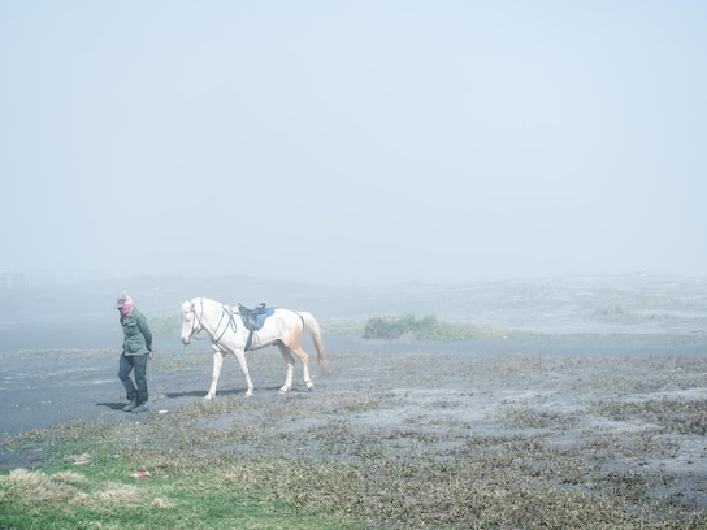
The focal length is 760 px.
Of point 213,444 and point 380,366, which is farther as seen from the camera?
point 380,366

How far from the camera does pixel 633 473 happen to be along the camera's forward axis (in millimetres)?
11074

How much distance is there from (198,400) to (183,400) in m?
0.50

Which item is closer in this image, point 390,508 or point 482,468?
point 390,508

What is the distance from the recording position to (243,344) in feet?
68.5

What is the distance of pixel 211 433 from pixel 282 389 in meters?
6.11

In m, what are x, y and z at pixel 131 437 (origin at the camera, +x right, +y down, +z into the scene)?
(-4.43, 3.44, 15.22)

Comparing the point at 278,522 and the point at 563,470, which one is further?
the point at 563,470

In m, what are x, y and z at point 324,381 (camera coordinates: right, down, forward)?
(-0.90, 3.60, 23.48)

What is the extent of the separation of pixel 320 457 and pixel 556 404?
23.1ft

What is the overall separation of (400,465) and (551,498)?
2.84m

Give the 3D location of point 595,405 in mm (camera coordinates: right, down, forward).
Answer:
(5425, 3161, 16961)

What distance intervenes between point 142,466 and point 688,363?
1819 centimetres

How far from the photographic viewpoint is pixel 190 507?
10.3 metres

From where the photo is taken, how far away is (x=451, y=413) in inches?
673

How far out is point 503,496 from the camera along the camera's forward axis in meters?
10.0

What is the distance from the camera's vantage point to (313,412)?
688 inches

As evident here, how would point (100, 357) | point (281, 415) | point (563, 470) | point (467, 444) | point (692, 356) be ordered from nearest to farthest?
point (563, 470) < point (467, 444) < point (281, 415) < point (692, 356) < point (100, 357)

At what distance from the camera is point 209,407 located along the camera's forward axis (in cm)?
1816

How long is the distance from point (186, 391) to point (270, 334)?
3.35 metres

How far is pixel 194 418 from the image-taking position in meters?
17.3

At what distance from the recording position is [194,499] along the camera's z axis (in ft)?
35.1

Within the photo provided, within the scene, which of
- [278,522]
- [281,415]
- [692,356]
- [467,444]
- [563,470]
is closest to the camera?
[278,522]
